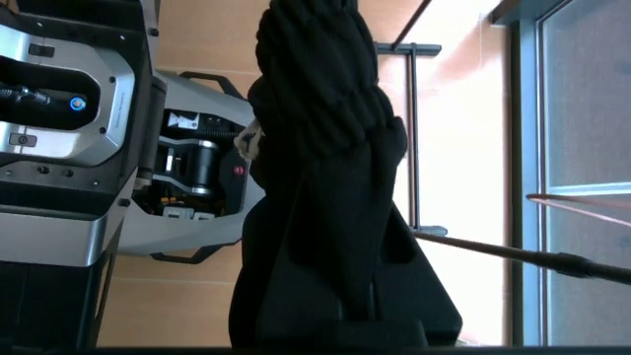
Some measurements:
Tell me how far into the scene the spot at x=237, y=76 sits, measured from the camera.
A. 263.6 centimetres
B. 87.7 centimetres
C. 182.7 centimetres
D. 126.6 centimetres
D

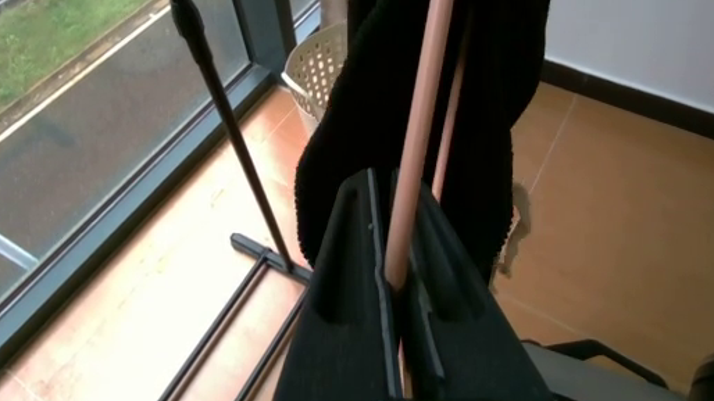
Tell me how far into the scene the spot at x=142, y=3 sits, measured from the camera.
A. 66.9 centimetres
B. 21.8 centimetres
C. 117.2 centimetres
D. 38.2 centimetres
C

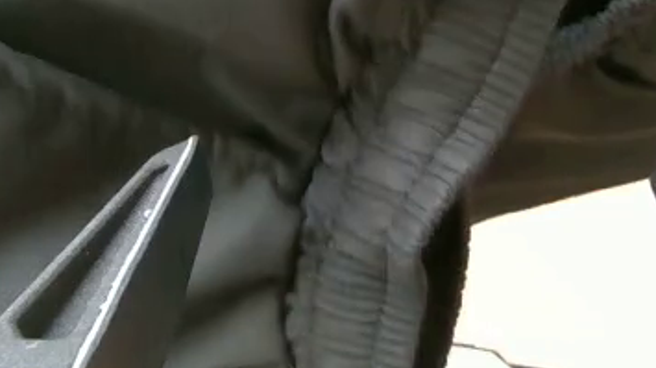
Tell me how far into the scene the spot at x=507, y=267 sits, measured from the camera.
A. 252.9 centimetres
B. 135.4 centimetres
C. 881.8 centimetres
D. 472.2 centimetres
B

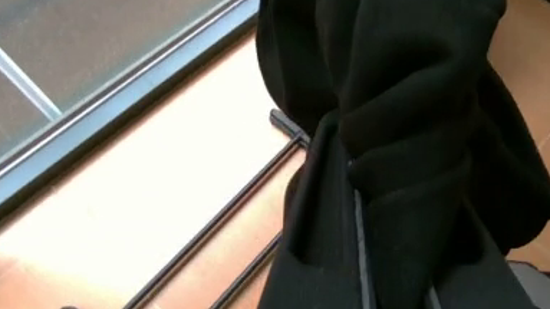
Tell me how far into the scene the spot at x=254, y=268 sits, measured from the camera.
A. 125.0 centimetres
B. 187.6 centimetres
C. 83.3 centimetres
A

